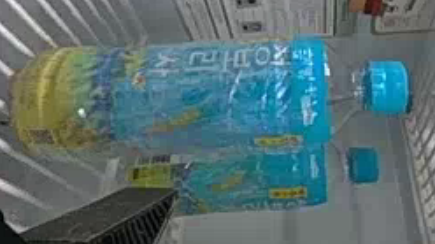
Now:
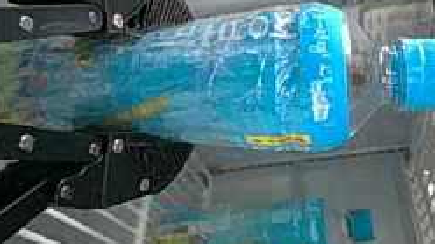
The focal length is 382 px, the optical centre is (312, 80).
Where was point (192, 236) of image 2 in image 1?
[174, 165]
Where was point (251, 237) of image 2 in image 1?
[242, 170]
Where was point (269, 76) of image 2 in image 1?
moved
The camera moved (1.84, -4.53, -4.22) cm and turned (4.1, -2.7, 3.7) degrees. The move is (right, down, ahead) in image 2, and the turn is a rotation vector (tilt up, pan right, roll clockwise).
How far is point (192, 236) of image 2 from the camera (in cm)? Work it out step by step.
In image 1: (174, 165)
Lens distortion: small
With the camera's turn undone = (174, 165) rotated by (-4.1, 2.7, -3.7) degrees = (198, 201)
Shift in y = 201 - 236 = -35 px
Pixels from centre = 201 - 80 = 121 px
Depth = (focal length * move down - pixels from centre * move ahead) / shift = (382 * (-4.53) - 121 * (-4.22)) / (-35) = (-1730.46 - (-510.62)) / (-35) = -1219.84 / (-35) = 34.9 cm
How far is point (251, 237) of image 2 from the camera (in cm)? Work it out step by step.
In image 1: (242, 170)
Lens distortion: small
With the camera's turn undone = (242, 170) rotated by (-4.1, 2.7, -3.7) degrees = (266, 202)
Shift in y = 202 - 237 = -35 px
Pixels from centre = 202 - 80 = 122 px
Depth = (focal length * move down - pixels from centre * move ahead) / shift = (382 * (-4.53) - 122 * (-4.22)) / (-35) = (-1730.46 - (-514.84)) / (-35) = -1215.62 / (-35) = 34.7 cm
